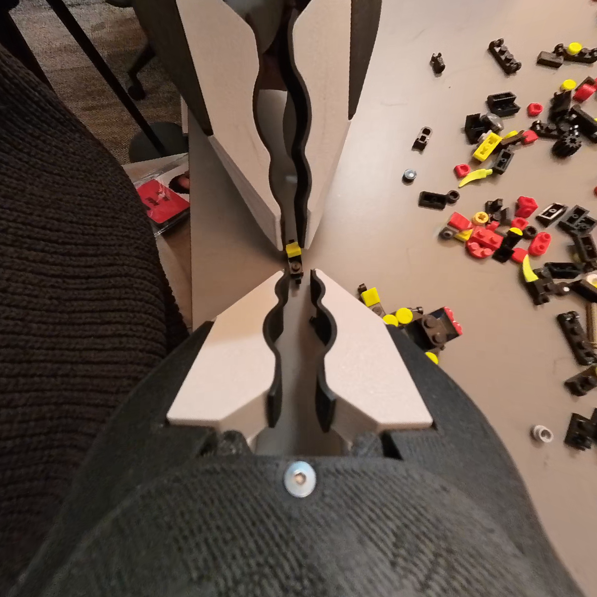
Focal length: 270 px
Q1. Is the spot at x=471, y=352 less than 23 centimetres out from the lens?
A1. yes

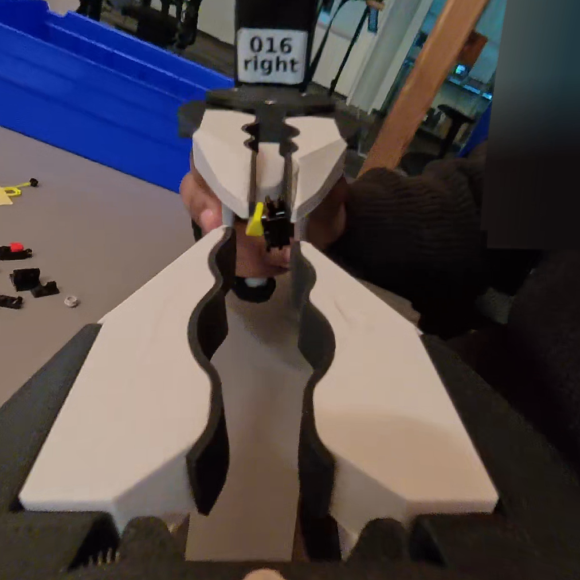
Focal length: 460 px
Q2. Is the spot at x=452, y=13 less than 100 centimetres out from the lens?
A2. no

